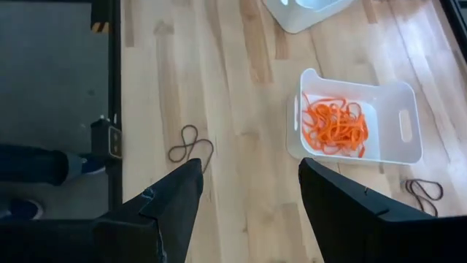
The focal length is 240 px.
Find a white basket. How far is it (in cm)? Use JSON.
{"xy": [387, 101], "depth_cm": 42.5}
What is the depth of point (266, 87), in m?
0.44
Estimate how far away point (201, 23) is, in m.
0.46
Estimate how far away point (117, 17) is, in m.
0.44
